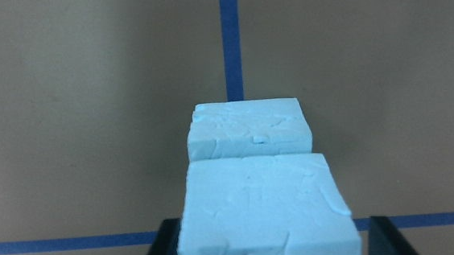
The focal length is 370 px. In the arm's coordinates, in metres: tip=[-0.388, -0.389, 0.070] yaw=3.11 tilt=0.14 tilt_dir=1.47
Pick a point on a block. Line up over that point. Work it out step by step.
Block: pixel (268, 224)
Where the gripper would land: (273, 231)
Error right in the picture ~ -0.004 m
Error up in the picture ~ 0.020 m
Picture right, in the arm's axes = (cos(yaw), sin(yaw)) = (cos(3.11), sin(3.11)) = (-1.000, 0.032)
Picture up, in the arm's axes = (-sin(yaw), cos(yaw)) = (-0.032, -1.000)
Move = error right * picture right + error up * picture up = -0.004 * (-1.000, 0.032) + 0.020 * (-0.032, -1.000) = (0.003, -0.020) m
New position = tip + move = (-0.388, -0.389) + (0.003, -0.020) = (-0.385, -0.409) m
Distance to move = sqrt(0.003**2 + (-0.020)**2) = 0.02022 m
Already lined up (within 0.02 m)? 0.02022 >= 0.02, so no
